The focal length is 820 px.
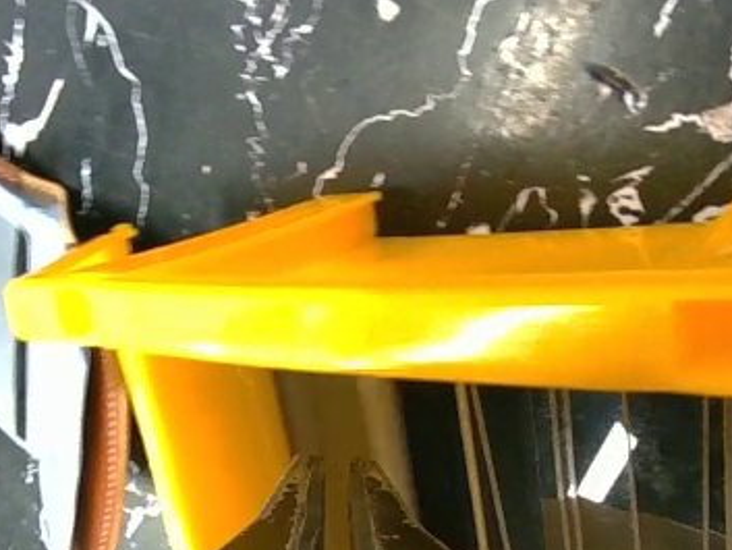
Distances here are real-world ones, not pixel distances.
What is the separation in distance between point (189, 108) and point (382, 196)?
0.188 feet

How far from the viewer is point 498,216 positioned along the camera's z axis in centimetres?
16.4

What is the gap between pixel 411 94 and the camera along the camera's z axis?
167mm

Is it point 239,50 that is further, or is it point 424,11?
point 239,50

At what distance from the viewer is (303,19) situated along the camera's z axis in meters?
0.177

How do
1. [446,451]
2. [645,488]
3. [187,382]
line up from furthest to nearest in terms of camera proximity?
[446,451] → [645,488] → [187,382]

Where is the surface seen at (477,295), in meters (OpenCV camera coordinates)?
(0.012, 0.002, 0.085)

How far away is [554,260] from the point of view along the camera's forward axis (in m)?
0.135

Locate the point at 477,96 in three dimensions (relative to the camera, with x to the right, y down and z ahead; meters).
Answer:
(0.021, -0.033, 0.160)

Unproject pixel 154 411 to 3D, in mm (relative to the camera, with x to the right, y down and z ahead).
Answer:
(-34, 22, 128)

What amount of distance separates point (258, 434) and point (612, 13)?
0.308 feet

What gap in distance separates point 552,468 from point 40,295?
0.356 ft

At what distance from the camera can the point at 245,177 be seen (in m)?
0.198

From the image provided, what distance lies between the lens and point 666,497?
0.158 m

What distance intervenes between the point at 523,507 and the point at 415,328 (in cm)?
10.4

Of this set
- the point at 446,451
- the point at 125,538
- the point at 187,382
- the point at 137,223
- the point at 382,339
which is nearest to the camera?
the point at 382,339

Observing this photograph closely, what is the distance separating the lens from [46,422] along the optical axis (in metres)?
0.257

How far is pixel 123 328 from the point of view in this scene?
11.3cm

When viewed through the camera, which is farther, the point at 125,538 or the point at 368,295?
the point at 125,538

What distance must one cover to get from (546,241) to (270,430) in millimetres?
60

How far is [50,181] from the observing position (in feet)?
0.770
